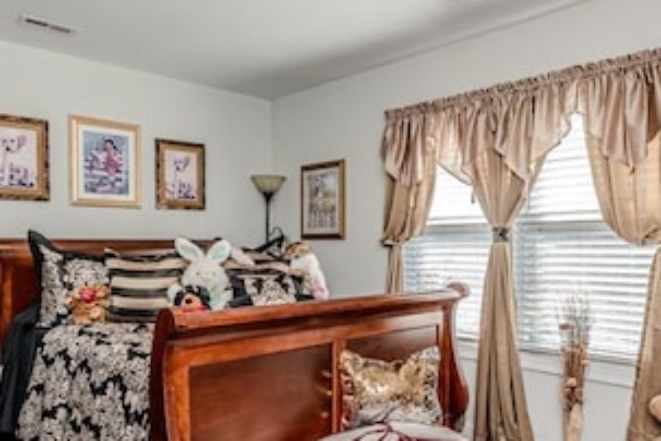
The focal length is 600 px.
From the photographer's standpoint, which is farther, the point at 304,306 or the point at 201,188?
the point at 201,188

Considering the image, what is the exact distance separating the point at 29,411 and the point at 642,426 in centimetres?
303

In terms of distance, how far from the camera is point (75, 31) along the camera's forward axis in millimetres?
3647

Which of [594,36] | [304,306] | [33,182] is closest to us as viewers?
[304,306]

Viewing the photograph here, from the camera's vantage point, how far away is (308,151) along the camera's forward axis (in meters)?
4.91

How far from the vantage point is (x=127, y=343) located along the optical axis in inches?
99.5

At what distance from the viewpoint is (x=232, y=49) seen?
3984 millimetres

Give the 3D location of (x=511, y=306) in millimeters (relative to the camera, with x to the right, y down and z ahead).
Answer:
(1047, 510, 3519)

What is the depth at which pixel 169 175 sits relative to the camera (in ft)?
15.1

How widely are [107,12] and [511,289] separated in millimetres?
2745

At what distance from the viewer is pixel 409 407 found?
2473 mm

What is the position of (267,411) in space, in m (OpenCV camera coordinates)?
(-0.24, 0.72, 2.21)

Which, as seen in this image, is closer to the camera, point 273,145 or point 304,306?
point 304,306

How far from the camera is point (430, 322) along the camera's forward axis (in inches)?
118

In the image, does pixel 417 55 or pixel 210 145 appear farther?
pixel 210 145

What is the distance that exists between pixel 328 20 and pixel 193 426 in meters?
2.44

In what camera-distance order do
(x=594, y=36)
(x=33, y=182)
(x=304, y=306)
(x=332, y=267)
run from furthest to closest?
(x=332, y=267) → (x=33, y=182) → (x=594, y=36) → (x=304, y=306)

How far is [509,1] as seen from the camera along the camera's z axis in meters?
3.31

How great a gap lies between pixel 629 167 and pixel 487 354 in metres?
1.29

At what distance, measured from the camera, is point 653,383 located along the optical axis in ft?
9.67

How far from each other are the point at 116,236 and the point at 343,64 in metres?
2.02

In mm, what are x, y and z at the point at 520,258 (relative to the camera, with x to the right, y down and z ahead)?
(1118, 237, 3608)

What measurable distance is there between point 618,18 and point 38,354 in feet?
11.2
